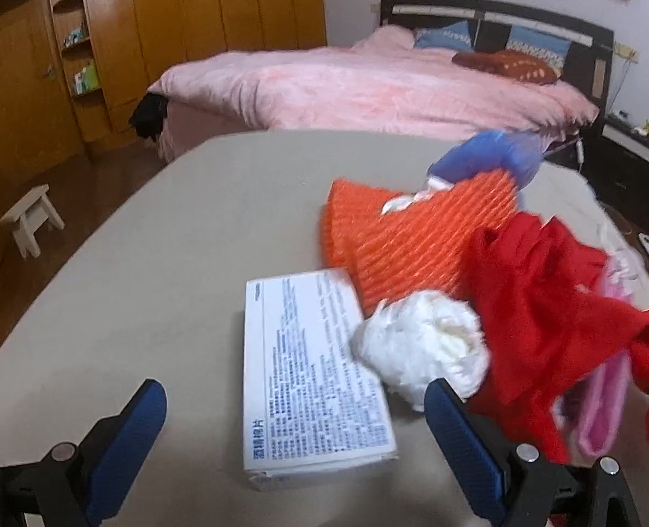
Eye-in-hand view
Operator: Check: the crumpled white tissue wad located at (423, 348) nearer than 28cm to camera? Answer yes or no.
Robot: Yes
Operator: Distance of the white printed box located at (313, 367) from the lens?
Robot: 13.0cm
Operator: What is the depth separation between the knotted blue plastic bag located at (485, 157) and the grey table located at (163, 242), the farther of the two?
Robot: 7.1cm
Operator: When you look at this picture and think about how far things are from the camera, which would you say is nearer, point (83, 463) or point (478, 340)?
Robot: Point (83, 463)
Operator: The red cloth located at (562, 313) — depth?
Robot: 11.4cm
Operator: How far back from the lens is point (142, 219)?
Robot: 29.8cm
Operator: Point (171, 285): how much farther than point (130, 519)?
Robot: 12.3cm
